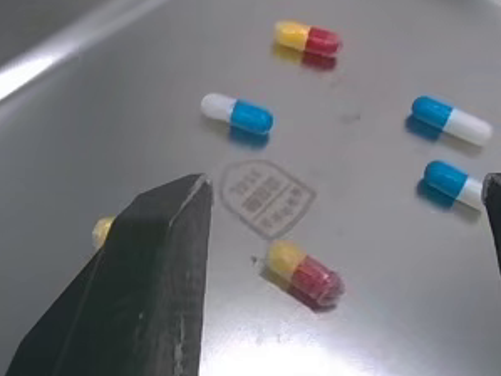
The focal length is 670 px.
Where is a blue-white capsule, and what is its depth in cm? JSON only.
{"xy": [238, 114], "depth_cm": 18.2}
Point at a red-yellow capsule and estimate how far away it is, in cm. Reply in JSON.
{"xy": [299, 36], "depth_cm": 20.5}
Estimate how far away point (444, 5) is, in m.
0.236
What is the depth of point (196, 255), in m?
0.091
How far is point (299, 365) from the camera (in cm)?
14.4
